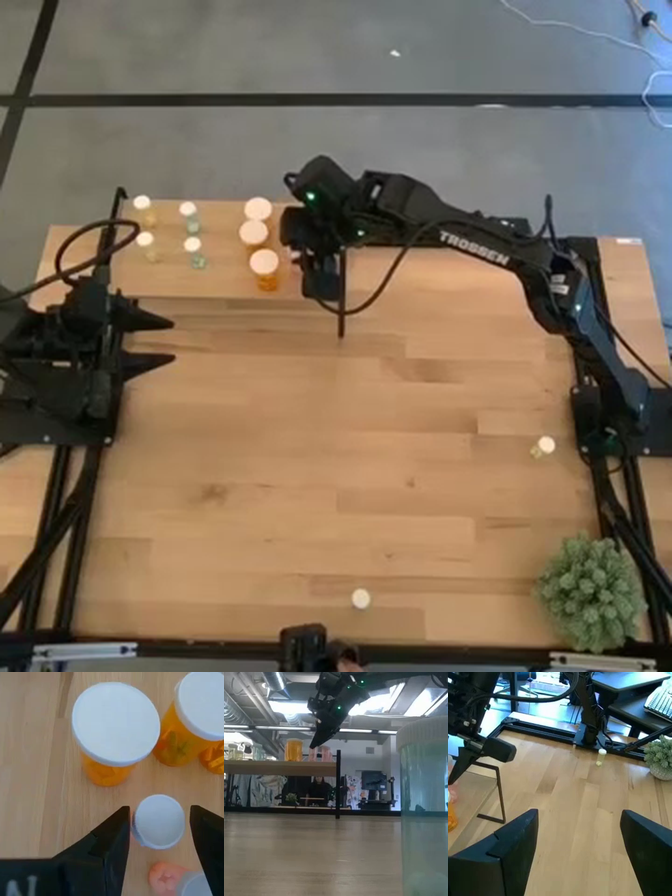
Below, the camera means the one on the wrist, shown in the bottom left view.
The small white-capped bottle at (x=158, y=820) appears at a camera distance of 10 cm.
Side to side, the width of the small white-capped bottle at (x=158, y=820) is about 3 cm.
